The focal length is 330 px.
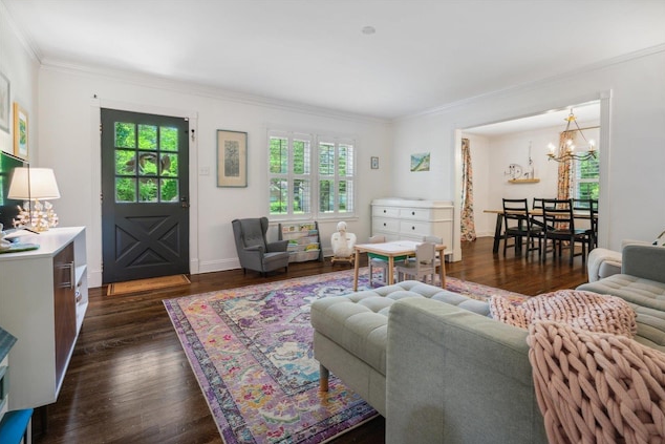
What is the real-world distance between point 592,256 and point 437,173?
283 centimetres

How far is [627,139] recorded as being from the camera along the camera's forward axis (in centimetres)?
358

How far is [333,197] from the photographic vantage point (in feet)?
19.6

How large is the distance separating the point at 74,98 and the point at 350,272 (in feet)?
13.0

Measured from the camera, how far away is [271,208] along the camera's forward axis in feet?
17.3

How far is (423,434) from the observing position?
3.33 ft

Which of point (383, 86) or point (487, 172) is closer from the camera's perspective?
point (383, 86)

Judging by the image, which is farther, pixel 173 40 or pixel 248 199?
pixel 248 199

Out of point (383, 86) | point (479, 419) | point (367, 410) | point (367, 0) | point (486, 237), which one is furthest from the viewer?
point (486, 237)

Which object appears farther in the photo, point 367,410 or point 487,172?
point 487,172

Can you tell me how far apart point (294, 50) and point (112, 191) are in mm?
2762

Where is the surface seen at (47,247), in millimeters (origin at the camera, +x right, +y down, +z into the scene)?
(-1583, 140, 1855)

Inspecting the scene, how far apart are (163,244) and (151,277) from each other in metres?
0.45

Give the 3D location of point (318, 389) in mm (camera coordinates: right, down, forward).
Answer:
(-80, 950, 1886)

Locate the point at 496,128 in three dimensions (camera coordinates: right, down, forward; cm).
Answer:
(372, -211, 752)

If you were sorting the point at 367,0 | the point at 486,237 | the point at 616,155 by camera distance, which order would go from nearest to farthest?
1. the point at 367,0
2. the point at 616,155
3. the point at 486,237

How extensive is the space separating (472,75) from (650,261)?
2783 millimetres

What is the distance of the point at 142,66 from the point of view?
389 centimetres

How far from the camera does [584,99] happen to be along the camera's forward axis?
3.87m

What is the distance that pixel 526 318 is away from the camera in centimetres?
113

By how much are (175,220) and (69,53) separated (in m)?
2.12

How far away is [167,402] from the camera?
1798 mm

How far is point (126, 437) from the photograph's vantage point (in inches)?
60.7
